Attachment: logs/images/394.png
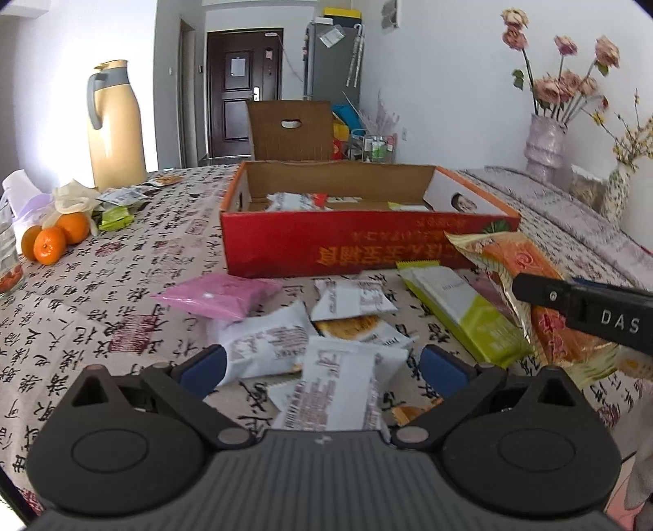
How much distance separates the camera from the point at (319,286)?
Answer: about 278 mm
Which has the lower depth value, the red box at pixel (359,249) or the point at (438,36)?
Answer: the red box at pixel (359,249)
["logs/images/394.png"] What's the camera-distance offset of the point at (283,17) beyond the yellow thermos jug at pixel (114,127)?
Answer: about 2895 mm
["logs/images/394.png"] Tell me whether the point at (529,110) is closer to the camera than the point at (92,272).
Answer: no
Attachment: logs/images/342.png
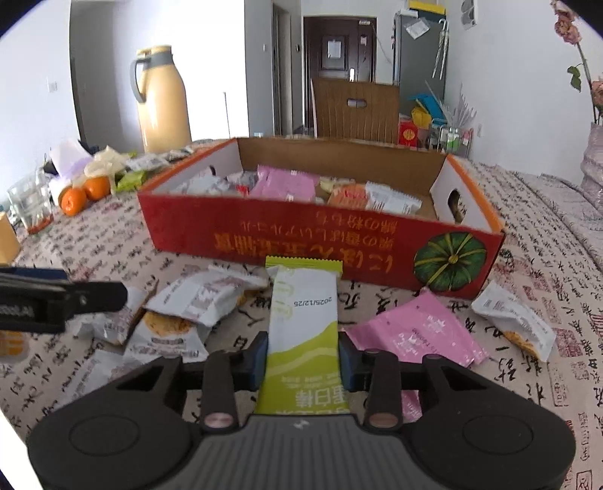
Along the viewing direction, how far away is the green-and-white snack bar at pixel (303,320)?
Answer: about 147 mm
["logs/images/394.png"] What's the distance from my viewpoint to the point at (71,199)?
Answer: about 339 mm
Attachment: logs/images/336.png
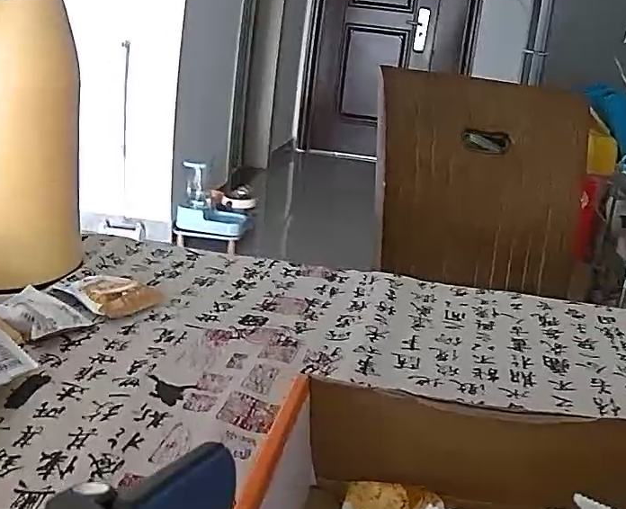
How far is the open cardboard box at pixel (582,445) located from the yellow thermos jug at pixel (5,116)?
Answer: about 488 mm
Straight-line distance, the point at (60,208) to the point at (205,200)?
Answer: about 2382 mm
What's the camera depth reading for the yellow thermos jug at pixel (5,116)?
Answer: about 511 mm
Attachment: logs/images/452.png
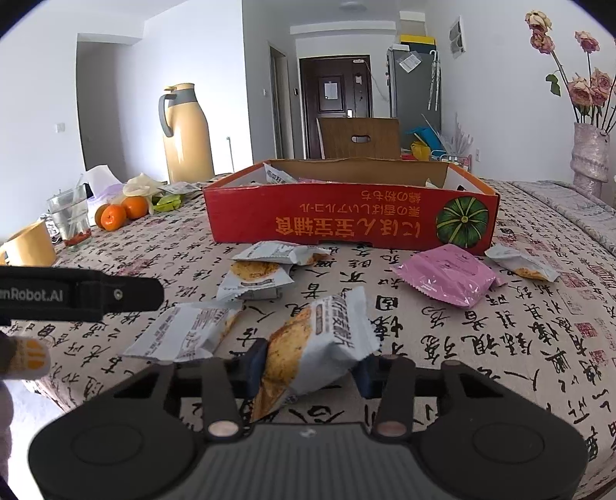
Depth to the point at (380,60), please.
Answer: about 3559 mm
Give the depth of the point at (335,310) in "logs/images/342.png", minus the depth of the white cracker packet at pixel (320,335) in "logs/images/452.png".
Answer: 37 mm
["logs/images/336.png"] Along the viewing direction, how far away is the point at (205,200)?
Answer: about 2932 mm
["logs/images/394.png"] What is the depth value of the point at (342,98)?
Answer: about 2791 mm
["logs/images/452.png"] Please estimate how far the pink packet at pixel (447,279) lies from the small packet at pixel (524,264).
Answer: about 112 mm
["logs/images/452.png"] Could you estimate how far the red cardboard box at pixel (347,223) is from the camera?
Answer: about 290 mm
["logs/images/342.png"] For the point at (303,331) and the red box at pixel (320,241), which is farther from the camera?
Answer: the red box at pixel (320,241)
